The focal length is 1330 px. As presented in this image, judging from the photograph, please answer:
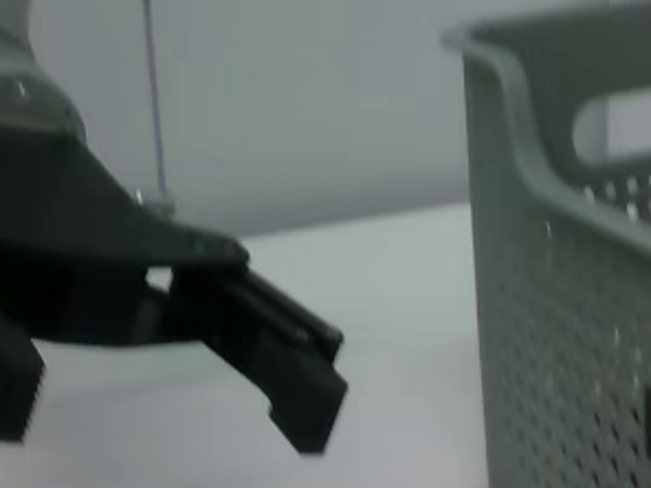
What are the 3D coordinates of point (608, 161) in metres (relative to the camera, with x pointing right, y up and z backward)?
(0.108, 0.032, -0.523)

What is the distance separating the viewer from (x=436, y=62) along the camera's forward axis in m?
0.912

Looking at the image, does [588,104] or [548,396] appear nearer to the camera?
[548,396]

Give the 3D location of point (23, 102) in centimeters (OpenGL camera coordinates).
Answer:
(-10.1, 4.7, -43.8)

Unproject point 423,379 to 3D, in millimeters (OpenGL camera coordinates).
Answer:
(46, -64, -647)

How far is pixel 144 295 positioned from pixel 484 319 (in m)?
0.137

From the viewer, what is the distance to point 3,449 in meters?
0.601

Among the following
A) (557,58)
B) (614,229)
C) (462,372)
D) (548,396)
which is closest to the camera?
(614,229)

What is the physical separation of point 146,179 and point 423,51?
0.682ft

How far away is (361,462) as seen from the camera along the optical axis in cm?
57.6

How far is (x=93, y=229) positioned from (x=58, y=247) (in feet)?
0.052

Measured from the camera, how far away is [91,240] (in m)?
0.388

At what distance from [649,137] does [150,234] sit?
59.1 centimetres

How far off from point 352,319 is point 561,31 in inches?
10.36

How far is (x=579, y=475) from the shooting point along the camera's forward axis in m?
0.430

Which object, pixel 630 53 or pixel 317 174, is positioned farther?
pixel 317 174

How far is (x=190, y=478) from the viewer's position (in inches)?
22.37

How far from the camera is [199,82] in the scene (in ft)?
2.841

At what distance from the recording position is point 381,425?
605 millimetres

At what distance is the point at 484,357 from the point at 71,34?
43.6cm

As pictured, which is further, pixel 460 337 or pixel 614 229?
pixel 460 337

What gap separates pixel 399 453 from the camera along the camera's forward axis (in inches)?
22.87

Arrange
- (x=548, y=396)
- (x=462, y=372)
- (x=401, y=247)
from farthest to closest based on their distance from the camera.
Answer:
(x=401, y=247)
(x=462, y=372)
(x=548, y=396)
